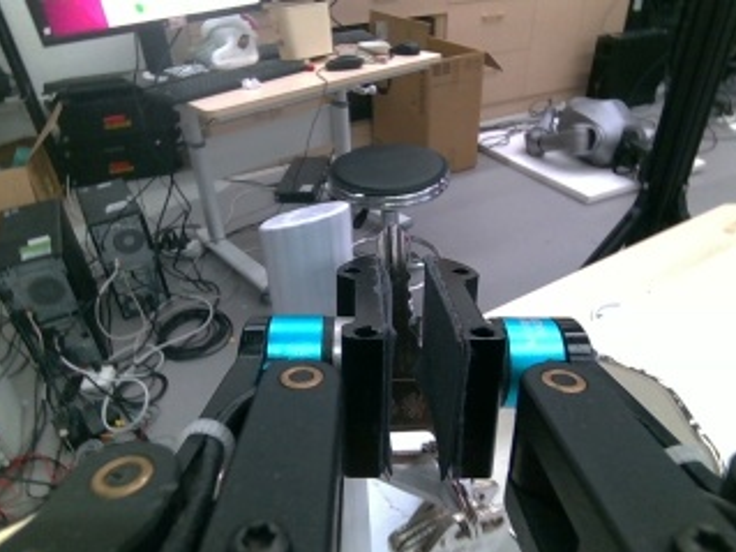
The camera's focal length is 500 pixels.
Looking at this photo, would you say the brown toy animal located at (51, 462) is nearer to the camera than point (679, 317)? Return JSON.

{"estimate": null}

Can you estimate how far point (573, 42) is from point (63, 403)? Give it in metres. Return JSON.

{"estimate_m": 3.35}

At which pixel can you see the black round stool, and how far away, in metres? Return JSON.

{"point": [391, 176], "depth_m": 1.27}

